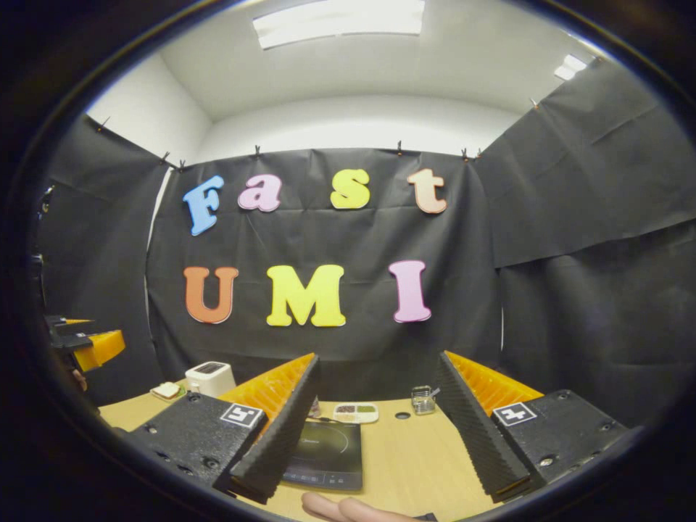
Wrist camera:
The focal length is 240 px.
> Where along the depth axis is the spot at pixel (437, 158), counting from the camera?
Its depth is about 121.1 cm.
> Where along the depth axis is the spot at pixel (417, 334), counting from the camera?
Its depth is about 93.8 cm.
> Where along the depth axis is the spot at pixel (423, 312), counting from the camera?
Its depth is about 95.0 cm.
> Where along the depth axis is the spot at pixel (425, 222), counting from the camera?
Its depth is about 107.4 cm.
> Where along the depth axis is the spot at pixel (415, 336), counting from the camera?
Its depth is about 93.8 cm.
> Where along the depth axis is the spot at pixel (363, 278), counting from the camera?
Its depth is about 102.3 cm.
